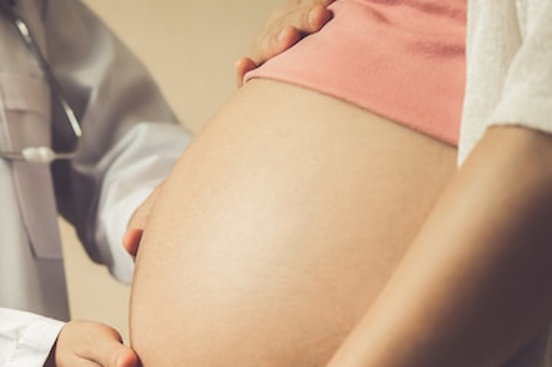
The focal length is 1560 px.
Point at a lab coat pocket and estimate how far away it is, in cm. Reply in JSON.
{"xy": [27, 173], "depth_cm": 112.7}
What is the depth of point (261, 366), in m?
0.764
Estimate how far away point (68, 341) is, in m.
0.898
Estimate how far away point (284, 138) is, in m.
0.786
